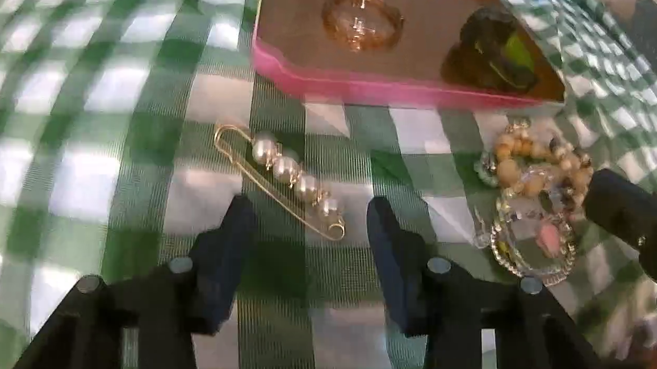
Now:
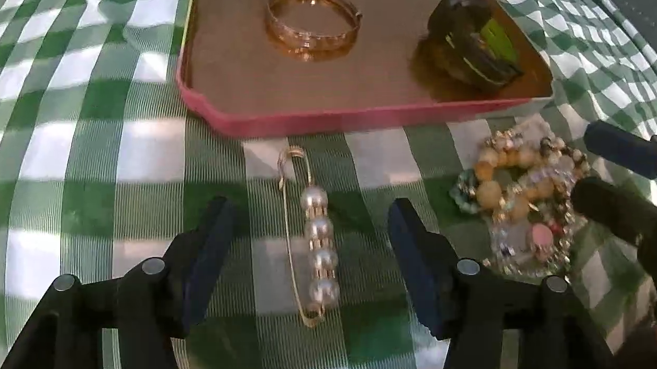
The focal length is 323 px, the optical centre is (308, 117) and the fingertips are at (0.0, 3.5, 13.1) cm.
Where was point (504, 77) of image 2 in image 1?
[523, 83]
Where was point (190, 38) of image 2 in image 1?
[262, 17]
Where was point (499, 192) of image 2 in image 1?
[516, 172]
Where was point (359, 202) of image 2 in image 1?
[400, 161]
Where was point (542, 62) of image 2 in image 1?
[557, 77]
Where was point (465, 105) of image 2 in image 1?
[489, 97]
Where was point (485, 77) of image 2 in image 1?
[506, 79]
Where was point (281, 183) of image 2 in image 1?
[335, 136]
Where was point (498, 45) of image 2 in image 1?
[519, 56]
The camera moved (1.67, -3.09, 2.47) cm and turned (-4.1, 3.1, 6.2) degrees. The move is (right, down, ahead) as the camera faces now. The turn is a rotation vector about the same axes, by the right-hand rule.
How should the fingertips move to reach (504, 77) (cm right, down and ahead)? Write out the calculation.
Match in image 1: (523, 83)
Lens distortion: too large to triangulate
Estimated depth ≈ 17.8 cm
Right of the camera ≈ 12.5 cm
Down from the camera ≈ -2.5 cm
From the fingertips = (right, down, depth) − fingertips = (12.5, -2.5, 17.8) − (0.0, 3.5, 13.1) = (12.5, -6.0, 4.7) cm
Would the fingertips close on that exact spot? no
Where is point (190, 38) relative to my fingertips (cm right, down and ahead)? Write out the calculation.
Match in image 1: (262, 17)
Lens distortion: small
Corrected for the turn = (262, 17) rotated by (4.1, -3.1, -6.2) degrees = (230, -3)
Disparity in y = -3 − 38 = -41 px
Pixels from centre = -3 − 117 = -120 px
Depth = (focal length × move down − pixels from centre × move ahead) / disparity = (323 × (-3.09) − (-120) × 2.47) / (-41) = (-998.07 − (-296.4)) / (-41) = -701.67 / (-41) = 17.1 cm
Right of the camera ≈ -6.7 cm
Down from the camera ≈ -4.5 cm
From the fingertips = (right, down, depth) − fingertips = (-6.7, -4.5, 17.1) − (0.0, 3.5, 13.1) = (-6.7, -8.0, 4.0) cm
Would the fingertips close on that exact spot? no
